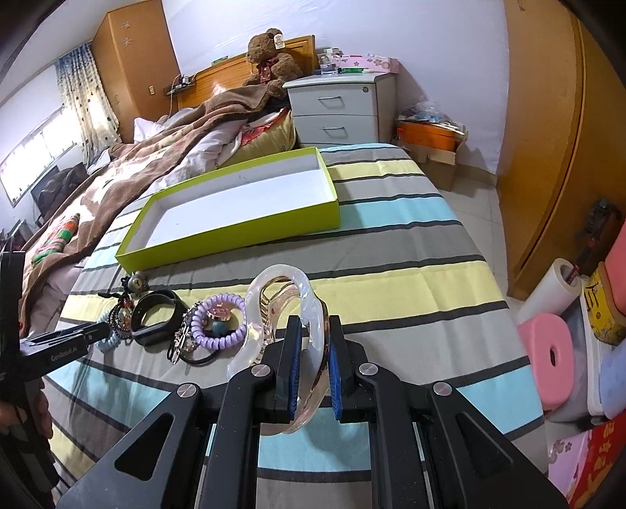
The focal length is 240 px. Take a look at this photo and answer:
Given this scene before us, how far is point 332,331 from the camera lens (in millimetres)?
100

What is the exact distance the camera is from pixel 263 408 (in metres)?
0.062

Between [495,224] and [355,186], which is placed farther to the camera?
[495,224]

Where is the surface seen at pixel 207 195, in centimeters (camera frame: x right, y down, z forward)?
(-16.0, -10.4, 33.8)

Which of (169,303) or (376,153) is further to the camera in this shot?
(376,153)

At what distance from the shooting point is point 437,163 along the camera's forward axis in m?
0.971

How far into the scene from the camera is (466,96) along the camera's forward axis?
82.3 cm

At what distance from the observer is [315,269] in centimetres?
20.9

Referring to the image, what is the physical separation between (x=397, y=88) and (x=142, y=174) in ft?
4.222

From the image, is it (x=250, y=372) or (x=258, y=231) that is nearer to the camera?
(x=250, y=372)

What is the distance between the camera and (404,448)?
4.3cm

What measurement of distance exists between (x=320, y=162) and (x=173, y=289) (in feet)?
0.771

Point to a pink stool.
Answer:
(548, 352)

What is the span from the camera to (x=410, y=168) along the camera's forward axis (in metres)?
0.303

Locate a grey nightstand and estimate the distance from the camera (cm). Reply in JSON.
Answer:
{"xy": [337, 110], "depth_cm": 83.6}

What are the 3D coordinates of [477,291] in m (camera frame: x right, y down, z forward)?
(0.136, 0.023, 0.163)

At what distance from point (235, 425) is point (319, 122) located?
1.082 m

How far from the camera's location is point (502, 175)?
0.908 metres

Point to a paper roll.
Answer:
[556,290]

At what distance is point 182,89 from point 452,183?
7.114 ft
